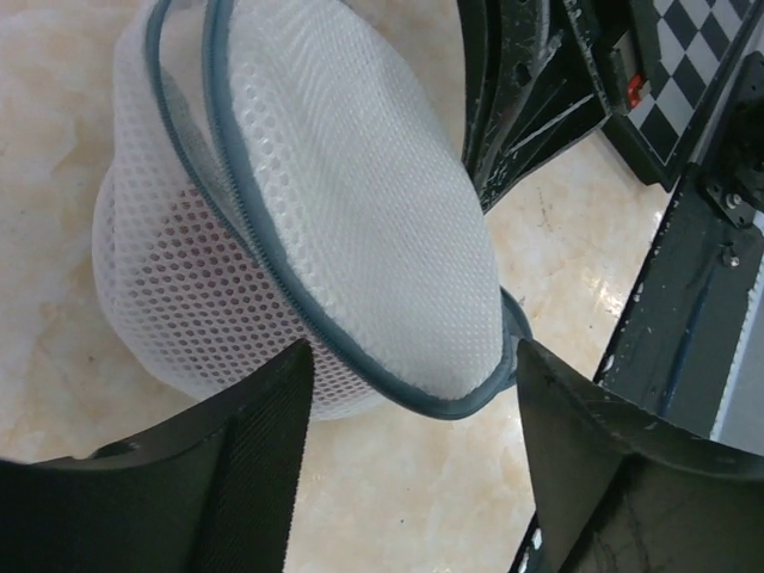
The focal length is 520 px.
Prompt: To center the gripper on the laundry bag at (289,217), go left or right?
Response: left

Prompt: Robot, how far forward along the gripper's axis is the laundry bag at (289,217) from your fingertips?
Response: ~0.014 m

